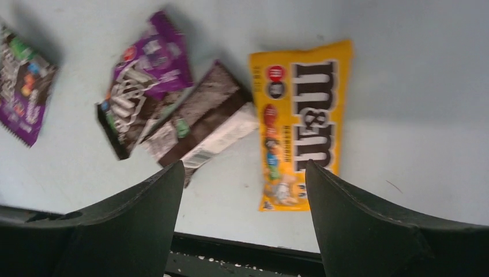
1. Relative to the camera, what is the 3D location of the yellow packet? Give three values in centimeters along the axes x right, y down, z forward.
3.4, -3.9, 15.7
